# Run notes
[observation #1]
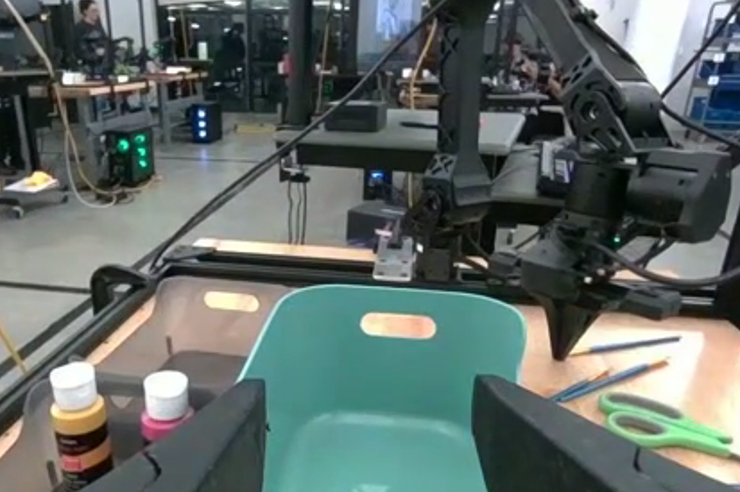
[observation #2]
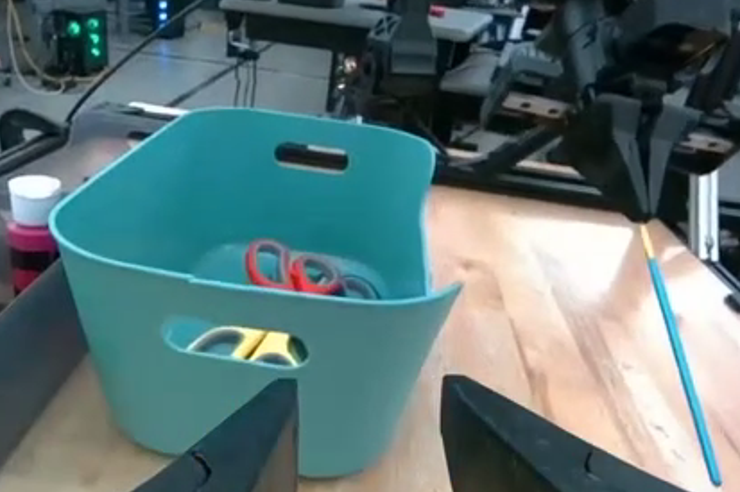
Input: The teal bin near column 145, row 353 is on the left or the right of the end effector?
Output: Confirmed: left.
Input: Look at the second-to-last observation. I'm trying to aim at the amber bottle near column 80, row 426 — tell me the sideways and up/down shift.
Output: 16.2 centimetres left and 15.4 centimetres down.
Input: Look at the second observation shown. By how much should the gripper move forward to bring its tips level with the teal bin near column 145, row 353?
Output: Roughly 12.7 centimetres.
